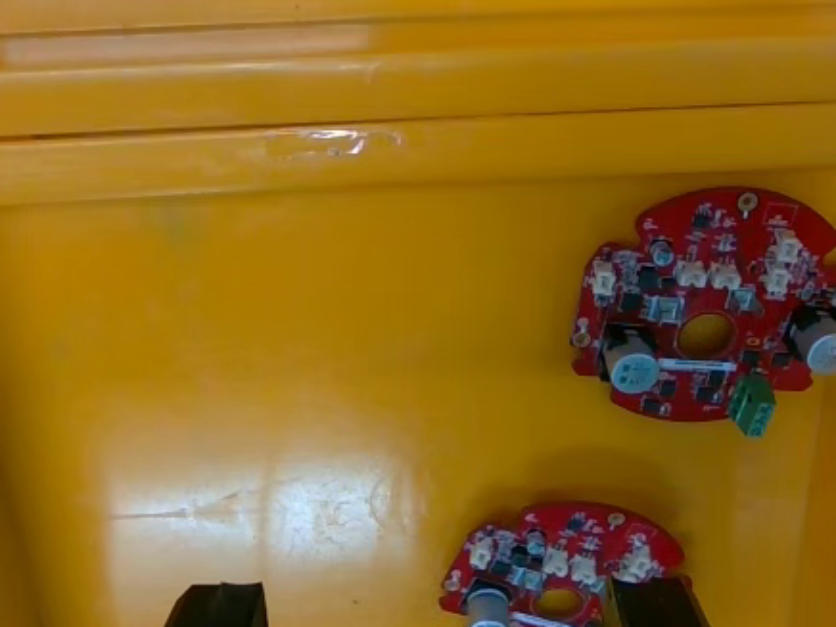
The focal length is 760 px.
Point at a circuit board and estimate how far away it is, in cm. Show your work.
Location: (748, 271)
Endpoints: (577, 350), (823, 263)
Span in pixels = √((823 - 577)² + (350 - 263)²) = 261 px
Actual span ≈ 8.4 cm
Distance = focal length · actual span / span in pixels = 760 · 8.4 / 261 = 24.5 cm
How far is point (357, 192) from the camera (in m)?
0.242
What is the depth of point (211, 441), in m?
0.272
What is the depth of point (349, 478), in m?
0.278
